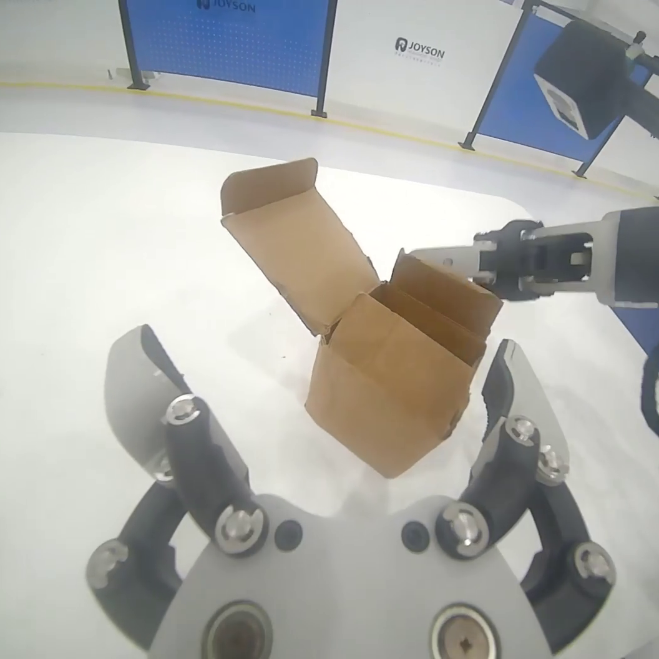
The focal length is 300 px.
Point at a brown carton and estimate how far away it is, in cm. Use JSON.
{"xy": [403, 344], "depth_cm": 14.8}
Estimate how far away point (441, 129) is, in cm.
283.4
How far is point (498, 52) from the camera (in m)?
2.33
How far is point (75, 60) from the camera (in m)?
2.09
